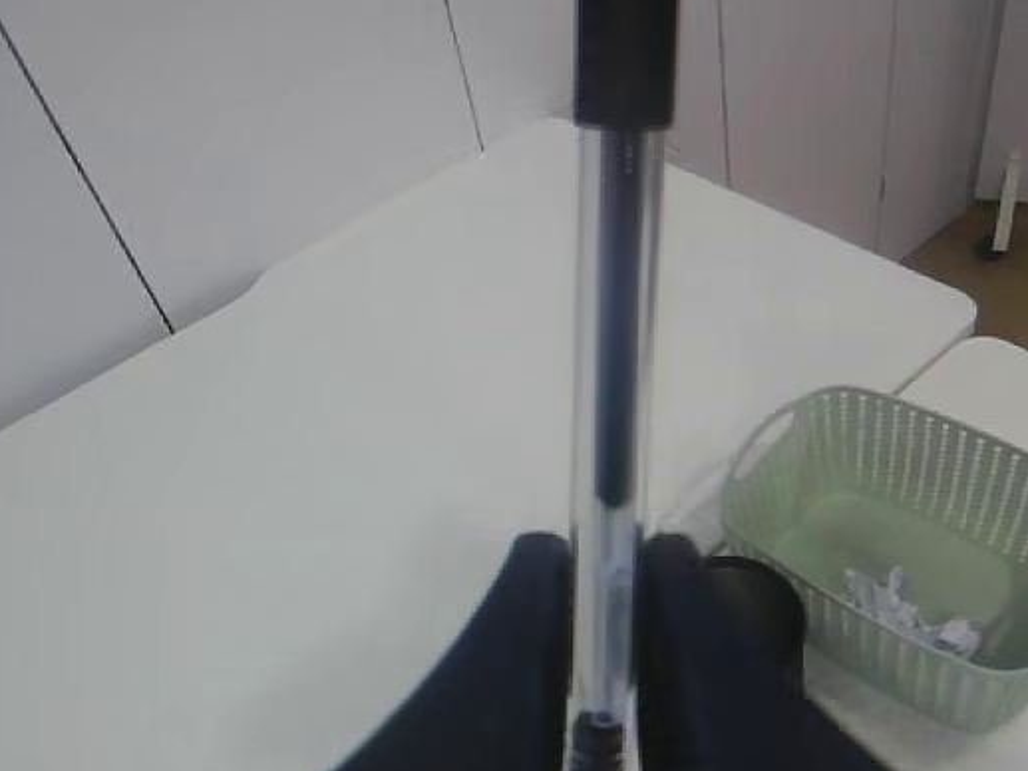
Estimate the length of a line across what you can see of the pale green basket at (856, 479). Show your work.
Physical size ≈ 17.1 cm
Opposite edges: (842, 665), (969, 428)
Size in the image = √((969 - 842)² + (665 - 428)²) = 269 px
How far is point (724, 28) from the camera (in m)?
1.340
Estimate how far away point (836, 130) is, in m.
1.634
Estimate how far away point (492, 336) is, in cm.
90.2
